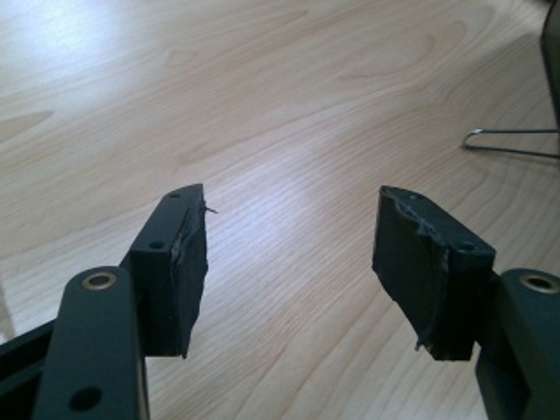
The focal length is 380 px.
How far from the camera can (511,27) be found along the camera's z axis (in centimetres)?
31.8

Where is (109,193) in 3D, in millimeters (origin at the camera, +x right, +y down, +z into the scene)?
(-73, -7, 158)

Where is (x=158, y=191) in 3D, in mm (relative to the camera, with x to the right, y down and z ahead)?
(-54, -8, 165)

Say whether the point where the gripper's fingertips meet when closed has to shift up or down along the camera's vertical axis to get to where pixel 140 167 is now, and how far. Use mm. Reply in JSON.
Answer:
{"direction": "up", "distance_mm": 21}

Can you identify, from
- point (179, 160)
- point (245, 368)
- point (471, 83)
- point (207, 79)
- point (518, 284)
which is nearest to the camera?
point (518, 284)

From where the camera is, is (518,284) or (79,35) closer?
(518,284)

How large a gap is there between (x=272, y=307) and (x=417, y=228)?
8.5cm

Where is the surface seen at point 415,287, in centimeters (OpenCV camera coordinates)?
(3.0, 1.7, 8.7)

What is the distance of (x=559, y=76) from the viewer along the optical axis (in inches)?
10.89

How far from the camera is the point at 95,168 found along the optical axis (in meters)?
0.162

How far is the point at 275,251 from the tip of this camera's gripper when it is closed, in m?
0.058

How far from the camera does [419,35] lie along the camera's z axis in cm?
27.7

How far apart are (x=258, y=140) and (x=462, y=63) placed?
0.175 metres

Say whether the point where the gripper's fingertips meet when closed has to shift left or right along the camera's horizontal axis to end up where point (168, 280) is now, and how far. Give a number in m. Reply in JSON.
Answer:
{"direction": "left", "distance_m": 0.024}

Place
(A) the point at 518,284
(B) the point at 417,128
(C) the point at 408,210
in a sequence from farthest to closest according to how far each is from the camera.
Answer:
(B) the point at 417,128
(C) the point at 408,210
(A) the point at 518,284

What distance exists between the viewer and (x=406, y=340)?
16.4cm

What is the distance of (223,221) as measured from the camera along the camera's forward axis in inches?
6.56

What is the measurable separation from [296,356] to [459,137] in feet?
0.551

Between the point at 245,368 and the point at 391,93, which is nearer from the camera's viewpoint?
the point at 245,368

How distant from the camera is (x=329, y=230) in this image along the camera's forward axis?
0.590ft

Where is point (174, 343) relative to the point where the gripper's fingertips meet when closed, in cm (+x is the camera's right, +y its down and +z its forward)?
(-2.4, 2.5, -3.6)

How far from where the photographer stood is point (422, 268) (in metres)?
0.084

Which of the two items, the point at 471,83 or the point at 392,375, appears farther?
the point at 471,83

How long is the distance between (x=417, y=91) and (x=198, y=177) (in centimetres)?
15.6

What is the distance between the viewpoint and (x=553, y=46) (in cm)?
29.2

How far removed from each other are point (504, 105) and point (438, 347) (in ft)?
0.786
